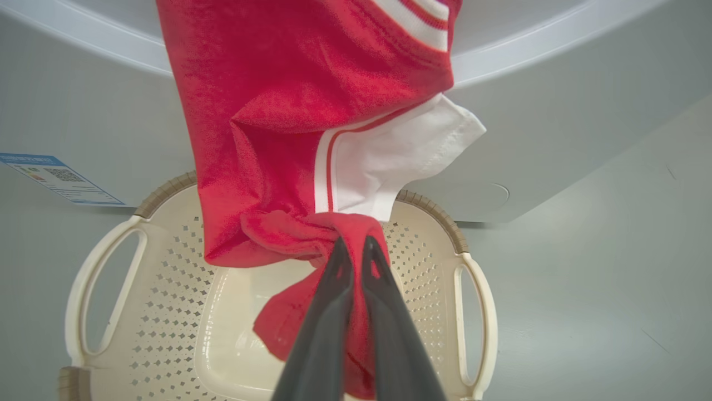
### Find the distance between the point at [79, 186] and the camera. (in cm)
24.2 centimetres.

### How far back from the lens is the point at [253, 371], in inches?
8.3 inches.

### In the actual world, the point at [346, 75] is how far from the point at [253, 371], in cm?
22.0 centimetres.

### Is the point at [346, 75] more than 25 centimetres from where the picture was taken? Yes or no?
No.

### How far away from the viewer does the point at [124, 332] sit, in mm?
176 millimetres.

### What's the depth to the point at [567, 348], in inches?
12.7 inches.

